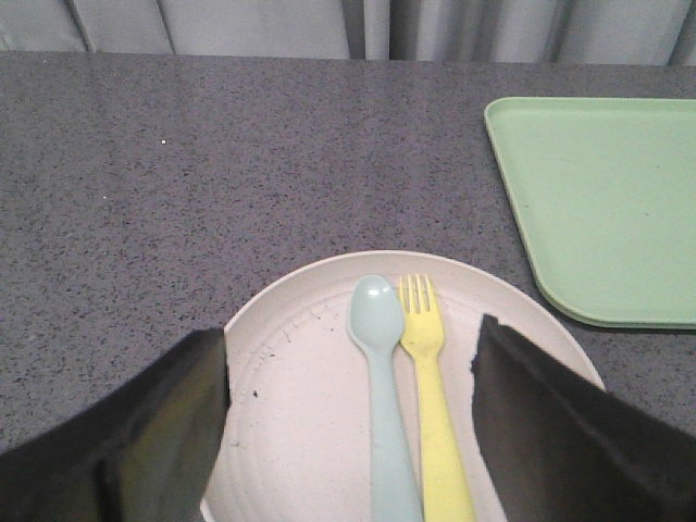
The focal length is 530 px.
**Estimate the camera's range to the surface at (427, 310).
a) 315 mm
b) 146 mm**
a

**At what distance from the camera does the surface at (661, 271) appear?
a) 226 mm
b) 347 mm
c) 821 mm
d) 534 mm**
b

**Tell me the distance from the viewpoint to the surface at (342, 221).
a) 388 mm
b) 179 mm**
a

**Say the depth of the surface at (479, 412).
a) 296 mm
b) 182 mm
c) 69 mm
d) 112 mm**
d

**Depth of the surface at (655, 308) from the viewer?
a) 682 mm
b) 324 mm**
b

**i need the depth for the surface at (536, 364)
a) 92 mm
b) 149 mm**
a

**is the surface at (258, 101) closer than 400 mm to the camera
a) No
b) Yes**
a

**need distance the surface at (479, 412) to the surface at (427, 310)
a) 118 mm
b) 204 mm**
b

